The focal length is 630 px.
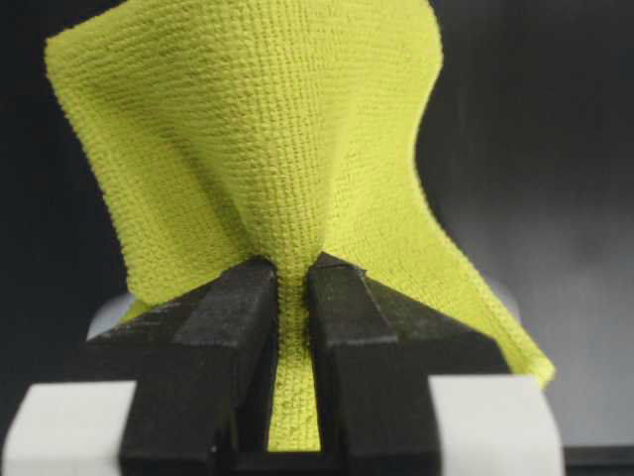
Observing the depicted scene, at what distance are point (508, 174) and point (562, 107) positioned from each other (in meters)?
0.043

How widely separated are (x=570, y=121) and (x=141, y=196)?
24.8cm

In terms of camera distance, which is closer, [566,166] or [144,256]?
[144,256]

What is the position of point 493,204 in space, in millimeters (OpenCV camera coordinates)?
(102, -16, 342)

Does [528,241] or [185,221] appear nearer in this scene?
[185,221]

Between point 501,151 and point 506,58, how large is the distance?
48mm

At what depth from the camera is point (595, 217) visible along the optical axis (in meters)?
0.344

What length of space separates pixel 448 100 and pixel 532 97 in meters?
0.043

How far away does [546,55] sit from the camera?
31.7 centimetres

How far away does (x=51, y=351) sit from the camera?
339 mm

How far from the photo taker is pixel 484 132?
0.331 m

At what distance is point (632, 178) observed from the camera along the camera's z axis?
33.6cm

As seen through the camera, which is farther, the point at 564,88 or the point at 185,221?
the point at 564,88

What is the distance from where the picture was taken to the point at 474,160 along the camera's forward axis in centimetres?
33.5

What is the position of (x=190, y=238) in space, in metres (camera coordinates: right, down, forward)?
(-0.030, 0.001, 0.166)

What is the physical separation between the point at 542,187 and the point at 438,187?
2.20 inches

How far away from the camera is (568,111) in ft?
1.068

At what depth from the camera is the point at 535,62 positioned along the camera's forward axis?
318mm

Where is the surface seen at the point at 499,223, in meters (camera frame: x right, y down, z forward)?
(0.106, -0.006, 0.346)

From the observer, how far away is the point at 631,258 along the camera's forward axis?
35.1cm

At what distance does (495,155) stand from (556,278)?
8.2 cm
